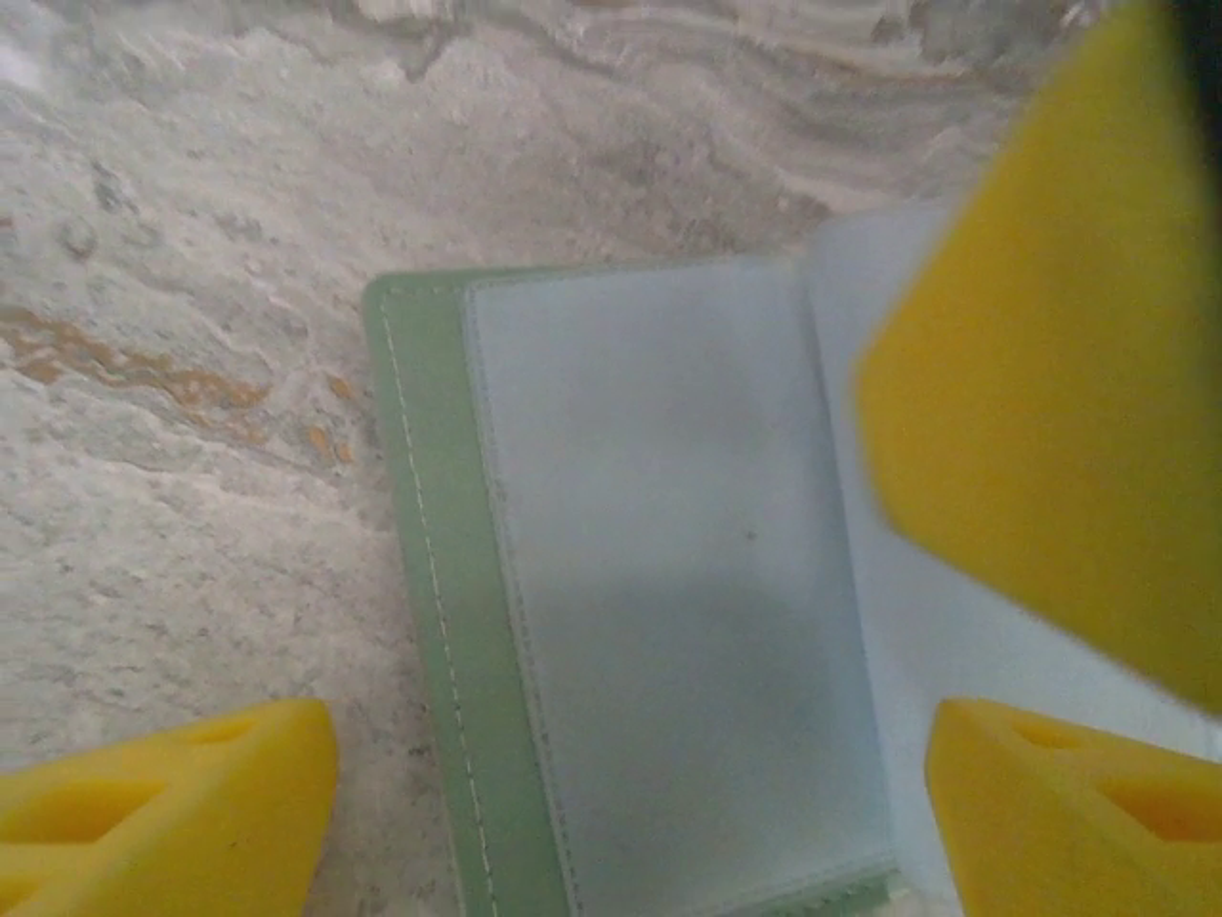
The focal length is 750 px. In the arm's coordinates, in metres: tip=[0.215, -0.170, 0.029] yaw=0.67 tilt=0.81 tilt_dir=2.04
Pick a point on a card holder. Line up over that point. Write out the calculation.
Card holder: at (650, 574)
Spot straight below the gripper: (601, 738)
Offset right in the image ≈ 0.007 m
Offset up in the image ≈ 0.025 m
Image right, in the arm's axes = (cos(yaw), sin(yaw)) = (cos(0.67), sin(0.67)) = (0.784, 0.621)
Image up, in the arm's axes = (-sin(yaw), cos(yaw)) = (-0.621, 0.784)
Move = offset right × image right + offset up × image up = 0.007 × (0.784, 0.621) + 0.025 × (-0.621, 0.784) = (-0.010, 0.024) m
Target = tip + move = (0.215, -0.170) + (-0.010, 0.024) = (0.205, -0.146) m
Length of the move = √((-0.010)² + 0.024²) = 0.026 m
Lined up already (within 0.02 m)? 0.026 ≥ 0.02, so no
